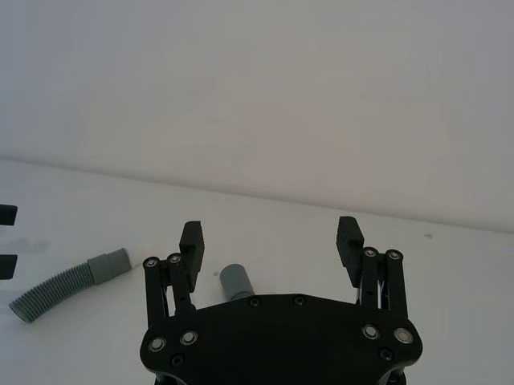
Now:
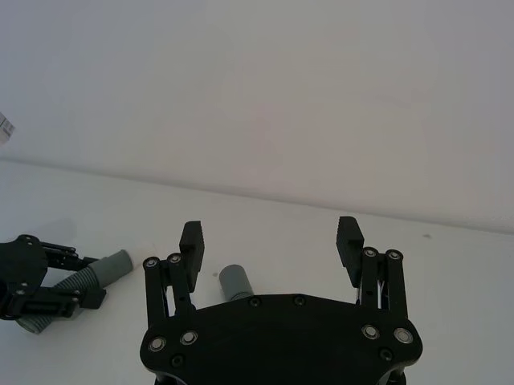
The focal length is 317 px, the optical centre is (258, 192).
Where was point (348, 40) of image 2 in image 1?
[349, 38]
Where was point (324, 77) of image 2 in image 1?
[325, 75]
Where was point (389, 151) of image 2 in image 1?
[391, 150]
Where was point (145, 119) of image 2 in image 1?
[145, 118]
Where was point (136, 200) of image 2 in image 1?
[135, 199]
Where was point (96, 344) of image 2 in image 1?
[95, 343]
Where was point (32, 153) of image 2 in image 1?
[32, 151]
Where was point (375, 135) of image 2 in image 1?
[376, 134]
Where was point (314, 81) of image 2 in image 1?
[315, 79]
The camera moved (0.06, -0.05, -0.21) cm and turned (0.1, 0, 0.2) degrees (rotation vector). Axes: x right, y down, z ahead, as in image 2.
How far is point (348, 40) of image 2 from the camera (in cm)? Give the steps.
Match in image 1: (349, 38)
Lens distortion: small
Without the rotation = (349, 38) rotated by (-0.1, 0, -0.2) degrees = (348, 38)
Shift in y = 38 - 40 = -2 px, too small to triangulate
Depth by eye ~ 33.8 cm
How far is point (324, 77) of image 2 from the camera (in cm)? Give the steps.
Match in image 1: (325, 75)
Lens distortion: small
Without the rotation = (325, 75) rotated by (-0.1, 0, -0.2) degrees = (325, 75)
Shift in y = 75 - 77 = -2 px, too small to triangulate
Depth by eye ~ 36.6 cm
